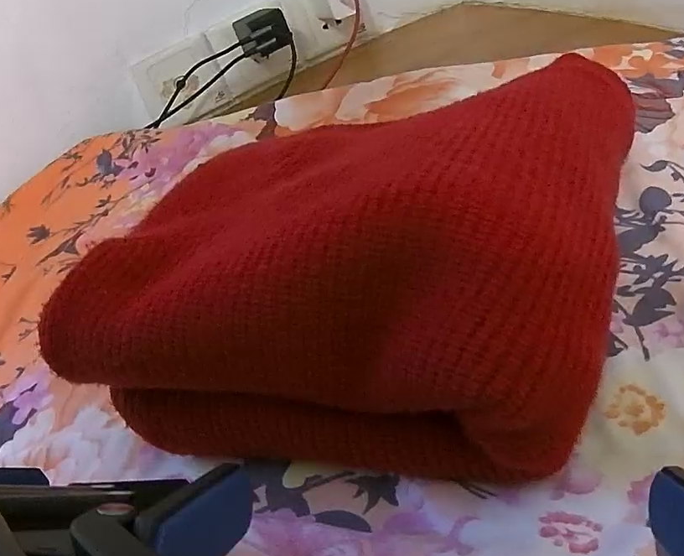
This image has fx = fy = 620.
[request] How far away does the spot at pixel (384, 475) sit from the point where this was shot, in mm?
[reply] Approximately 233 mm.
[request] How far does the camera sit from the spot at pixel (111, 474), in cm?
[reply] About 28.6 cm from the camera.
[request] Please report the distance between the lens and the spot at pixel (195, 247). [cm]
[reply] Approximately 23.5 cm.
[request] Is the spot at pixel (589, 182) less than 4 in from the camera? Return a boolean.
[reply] false
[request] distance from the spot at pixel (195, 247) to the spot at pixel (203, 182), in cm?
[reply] About 8.9 cm, straight-line.
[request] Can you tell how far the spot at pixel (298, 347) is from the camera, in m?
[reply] 0.204 m or so.
